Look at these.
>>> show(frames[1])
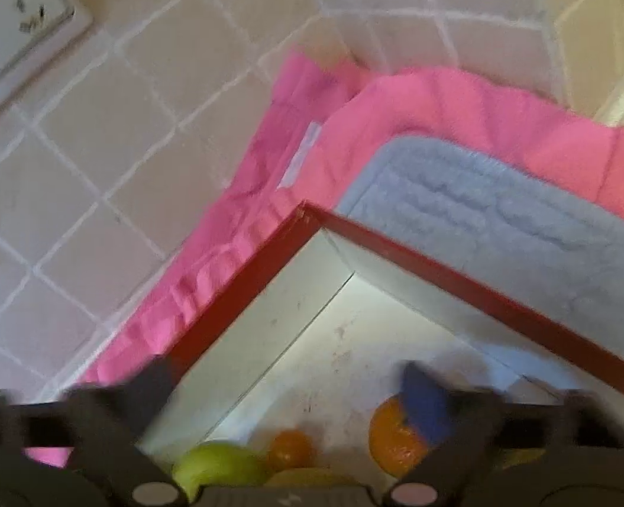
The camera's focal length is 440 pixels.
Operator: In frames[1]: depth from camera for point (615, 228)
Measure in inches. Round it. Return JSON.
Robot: {"value_in": 7}
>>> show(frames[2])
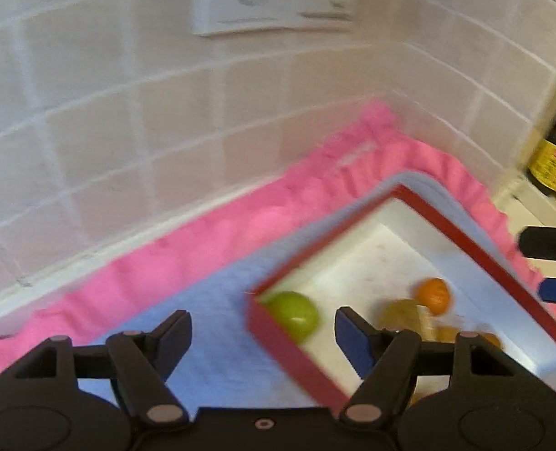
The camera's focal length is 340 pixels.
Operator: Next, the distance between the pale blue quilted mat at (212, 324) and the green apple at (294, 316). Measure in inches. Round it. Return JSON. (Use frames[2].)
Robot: {"value_in": 3}
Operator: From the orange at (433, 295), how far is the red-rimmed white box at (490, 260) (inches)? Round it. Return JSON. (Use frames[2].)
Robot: {"value_in": 3}
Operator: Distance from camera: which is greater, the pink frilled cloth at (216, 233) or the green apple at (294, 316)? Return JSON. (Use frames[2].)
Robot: {"value": "pink frilled cloth"}
